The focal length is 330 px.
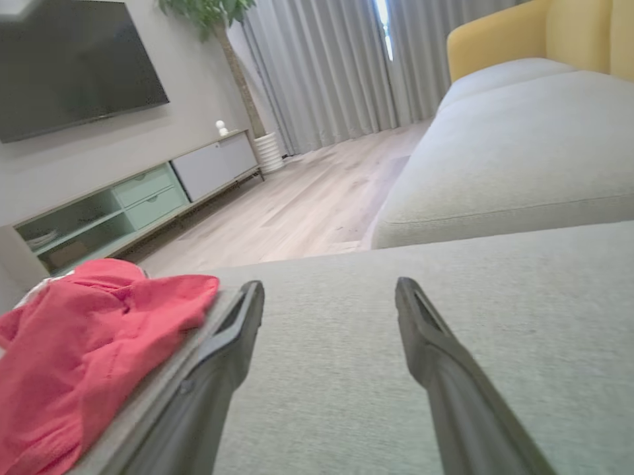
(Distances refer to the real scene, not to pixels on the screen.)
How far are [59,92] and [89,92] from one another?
188 mm

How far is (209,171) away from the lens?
2536 mm

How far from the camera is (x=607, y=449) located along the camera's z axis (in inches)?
4.47

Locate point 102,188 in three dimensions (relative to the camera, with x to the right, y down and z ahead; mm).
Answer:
(-1207, -276, 1869)

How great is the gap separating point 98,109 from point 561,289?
265.2 centimetres

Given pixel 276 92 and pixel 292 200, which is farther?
pixel 276 92

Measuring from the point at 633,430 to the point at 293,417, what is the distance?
0.512 ft

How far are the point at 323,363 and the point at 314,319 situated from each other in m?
0.054

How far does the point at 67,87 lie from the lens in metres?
2.019

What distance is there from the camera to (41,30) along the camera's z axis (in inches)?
76.10

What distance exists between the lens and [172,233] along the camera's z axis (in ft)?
7.950

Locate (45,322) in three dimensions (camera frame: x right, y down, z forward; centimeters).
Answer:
(-23.4, 7.3, 27.4)

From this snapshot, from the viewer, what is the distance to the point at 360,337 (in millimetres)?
220

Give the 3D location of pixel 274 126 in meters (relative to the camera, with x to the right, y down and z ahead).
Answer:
(-0.498, -1.299, 3.937)

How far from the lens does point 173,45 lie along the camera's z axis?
2837mm

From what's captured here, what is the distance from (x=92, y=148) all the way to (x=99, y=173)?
0.159 m

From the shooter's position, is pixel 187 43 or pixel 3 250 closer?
pixel 3 250

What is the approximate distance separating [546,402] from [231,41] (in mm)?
3940

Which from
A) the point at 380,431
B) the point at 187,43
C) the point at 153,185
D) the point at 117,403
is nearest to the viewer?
the point at 380,431

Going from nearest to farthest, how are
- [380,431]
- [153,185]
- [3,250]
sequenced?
1. [380,431]
2. [3,250]
3. [153,185]

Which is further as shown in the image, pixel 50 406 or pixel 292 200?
pixel 292 200

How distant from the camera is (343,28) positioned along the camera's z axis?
327.2cm

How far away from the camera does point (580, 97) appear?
70.6cm
